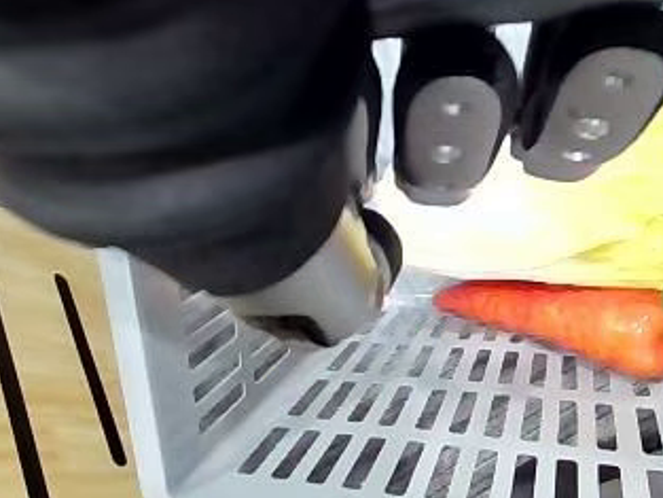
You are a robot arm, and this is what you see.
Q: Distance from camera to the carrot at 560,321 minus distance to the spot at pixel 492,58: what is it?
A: 223 millimetres
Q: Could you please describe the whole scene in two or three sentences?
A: A black and grey robotic hand reaches over a light-coloured plastic basket with slotted sides and bottom. An orange-red carrot lies in the basket, with something bright yellow behind it. At the left is a light wood-coloured surface with dark slots or stripes.
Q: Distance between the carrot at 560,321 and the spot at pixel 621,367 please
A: 34 millimetres
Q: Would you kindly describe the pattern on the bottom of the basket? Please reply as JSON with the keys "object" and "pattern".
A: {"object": "basket bottom", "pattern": "rows of rectangular slots"}
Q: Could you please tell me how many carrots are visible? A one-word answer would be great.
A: One
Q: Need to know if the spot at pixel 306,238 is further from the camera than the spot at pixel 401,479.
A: nope
